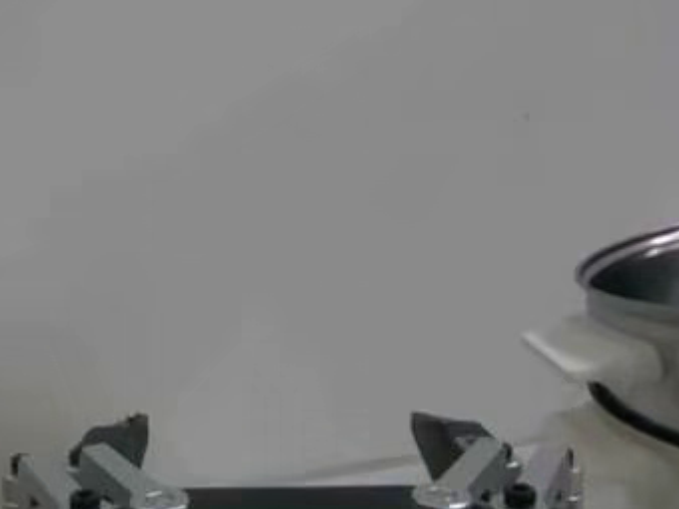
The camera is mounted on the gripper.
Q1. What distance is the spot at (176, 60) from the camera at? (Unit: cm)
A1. 66.3

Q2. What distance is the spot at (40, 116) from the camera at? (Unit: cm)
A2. 67.0

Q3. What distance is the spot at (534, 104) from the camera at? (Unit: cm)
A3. 66.6

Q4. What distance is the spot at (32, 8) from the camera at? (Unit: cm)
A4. 65.7

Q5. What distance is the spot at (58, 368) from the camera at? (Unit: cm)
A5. 70.2

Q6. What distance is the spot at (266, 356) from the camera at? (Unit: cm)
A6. 70.0

